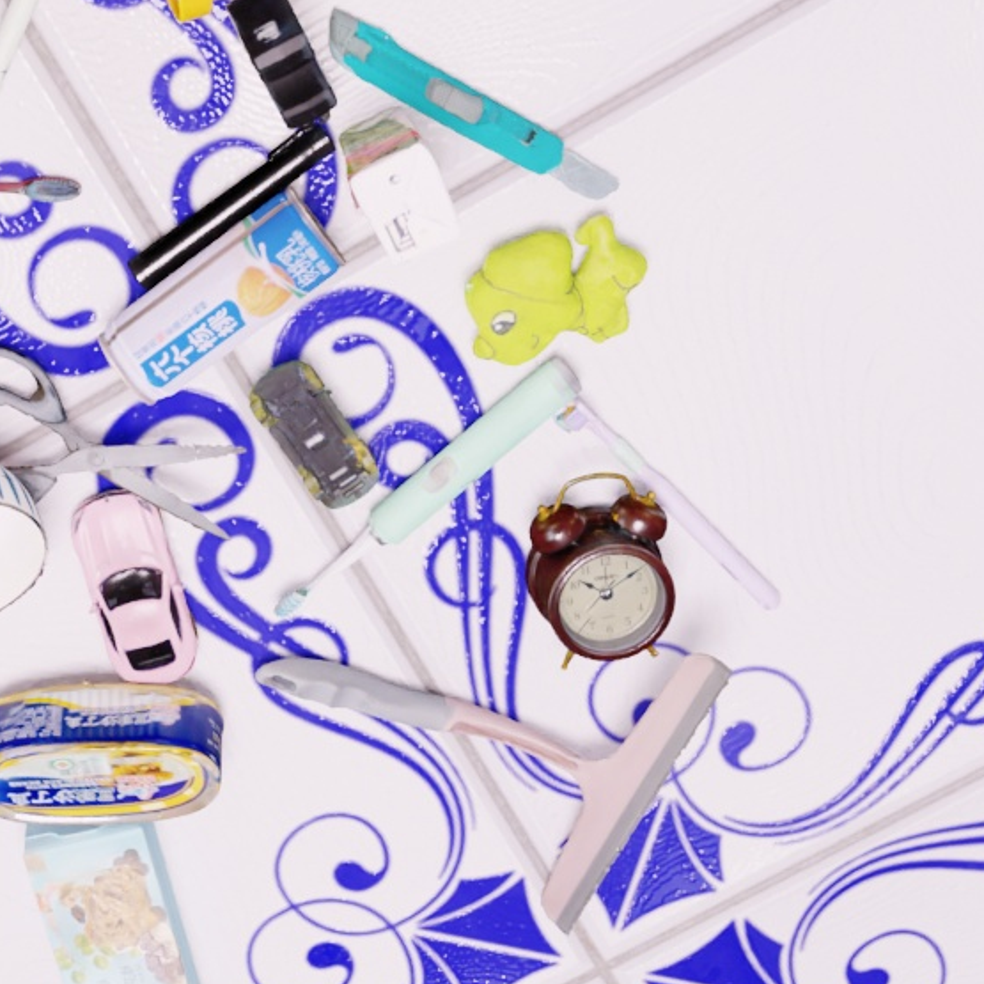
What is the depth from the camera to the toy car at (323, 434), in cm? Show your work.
Edges: (269, 370), (360, 500)
Physical size across the view ~ 9.0 cm
Size in the image = sqrt((360 - 269)**2 + (500 - 370)**2) = 159 px
Focal length ~ 1630 px
Distance = focal length * physical size / size in the image = 1630 * 9.0 / 159 = 92.3 cm
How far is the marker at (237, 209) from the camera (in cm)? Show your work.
Edges: (136, 280), (326, 132)
Physical size across the view ~ 13.2 cm
Size in the image = sqrt((326 - 136)**2 + (280 - 132)**2) = 241 px
Distance = focal length * physical size / size in the image = 1630 * 13.2 / 241 = 89.3 cm
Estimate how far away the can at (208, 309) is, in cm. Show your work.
Edges: (120, 373), (320, 224)
Physical size across the view ~ 13.6 cm
Size in the image = sqrt((320 - 120)**2 + (373 - 224)**2) = 249 px
Distance = focal length * physical size / size in the image = 1630 * 13.6 / 249 = 89.0 cm
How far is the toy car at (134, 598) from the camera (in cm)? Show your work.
Edges: (106, 492), (163, 682)
Physical size across the view ~ 11.6 cm
Size in the image = sqrt((163 - 106)**2 + (682 - 492)**2) = 198 px
Distance = focal length * physical size / size in the image = 1630 * 11.6 / 198 = 95.5 cm
